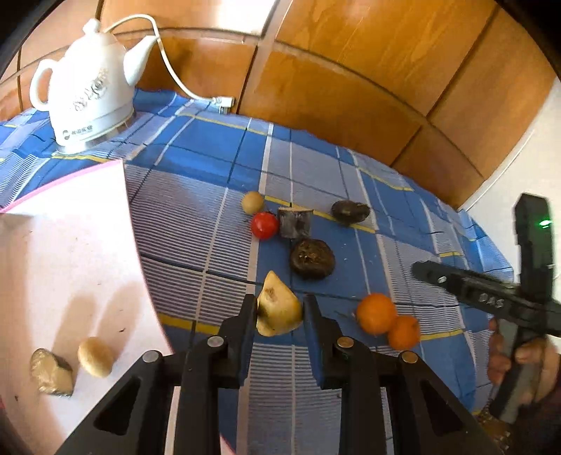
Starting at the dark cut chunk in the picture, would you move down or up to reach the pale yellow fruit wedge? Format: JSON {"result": "down"}
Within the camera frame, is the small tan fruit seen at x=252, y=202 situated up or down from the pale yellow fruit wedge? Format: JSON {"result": "up"}
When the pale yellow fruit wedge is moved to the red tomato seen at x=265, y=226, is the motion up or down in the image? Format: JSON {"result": "up"}
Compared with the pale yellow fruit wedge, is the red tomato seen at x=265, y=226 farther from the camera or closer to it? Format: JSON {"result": "farther"}
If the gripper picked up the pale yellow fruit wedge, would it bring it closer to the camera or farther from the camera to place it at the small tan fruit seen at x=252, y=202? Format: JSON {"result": "farther"}
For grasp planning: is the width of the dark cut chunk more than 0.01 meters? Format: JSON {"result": true}
